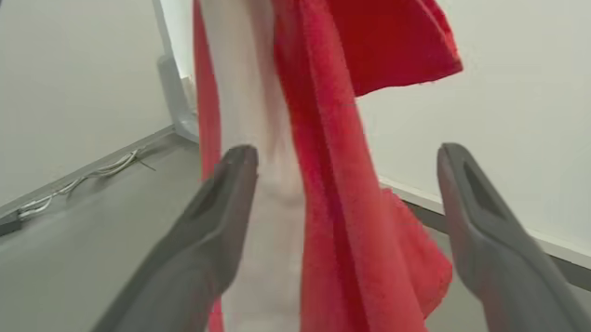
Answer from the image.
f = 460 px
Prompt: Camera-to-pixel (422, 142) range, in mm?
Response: Maybe 712 mm.

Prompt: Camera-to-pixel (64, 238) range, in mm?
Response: Close to 883 mm.

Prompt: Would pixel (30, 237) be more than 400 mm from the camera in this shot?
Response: yes

